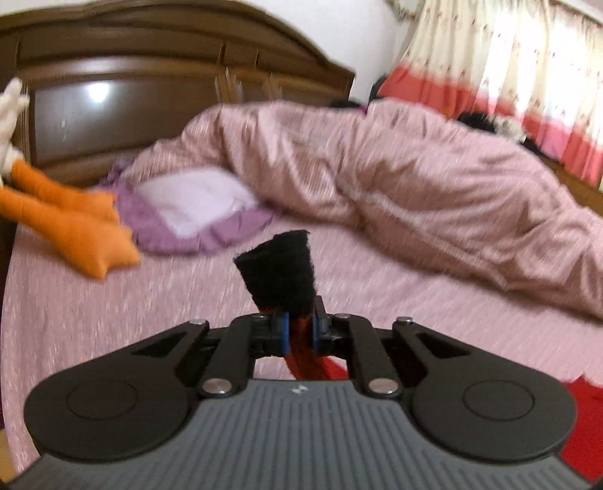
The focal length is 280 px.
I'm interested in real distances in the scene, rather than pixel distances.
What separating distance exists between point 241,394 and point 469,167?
1.917 feet

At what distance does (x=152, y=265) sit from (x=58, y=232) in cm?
16.5

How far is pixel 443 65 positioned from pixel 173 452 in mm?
2762

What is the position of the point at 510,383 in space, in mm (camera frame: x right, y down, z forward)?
(54, 37, 50)

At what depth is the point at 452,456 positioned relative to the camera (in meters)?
0.035

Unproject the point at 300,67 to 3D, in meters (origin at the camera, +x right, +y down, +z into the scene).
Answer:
(0.000, -0.913, 1.318)

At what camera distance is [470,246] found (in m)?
0.455

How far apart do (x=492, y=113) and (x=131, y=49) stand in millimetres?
2734

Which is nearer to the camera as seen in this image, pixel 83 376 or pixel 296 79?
pixel 83 376

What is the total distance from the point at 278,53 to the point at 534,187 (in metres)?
1.221

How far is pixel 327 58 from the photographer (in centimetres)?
145.1

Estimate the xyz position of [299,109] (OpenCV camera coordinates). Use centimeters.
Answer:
(-0.4, -31.7, 64.9)

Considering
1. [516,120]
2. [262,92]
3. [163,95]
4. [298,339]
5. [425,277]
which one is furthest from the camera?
[516,120]

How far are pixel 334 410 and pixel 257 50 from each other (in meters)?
1.351

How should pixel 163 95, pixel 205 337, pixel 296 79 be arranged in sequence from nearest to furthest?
pixel 205 337, pixel 163 95, pixel 296 79

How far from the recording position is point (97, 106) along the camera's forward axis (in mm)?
571

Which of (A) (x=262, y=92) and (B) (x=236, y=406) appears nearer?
(B) (x=236, y=406)

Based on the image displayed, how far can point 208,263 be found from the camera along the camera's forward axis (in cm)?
41.4

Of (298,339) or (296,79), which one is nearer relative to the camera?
(298,339)

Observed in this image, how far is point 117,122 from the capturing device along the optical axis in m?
0.627

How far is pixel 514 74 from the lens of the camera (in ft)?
5.480

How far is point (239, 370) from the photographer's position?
6.6 cm

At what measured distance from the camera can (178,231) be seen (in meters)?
0.466
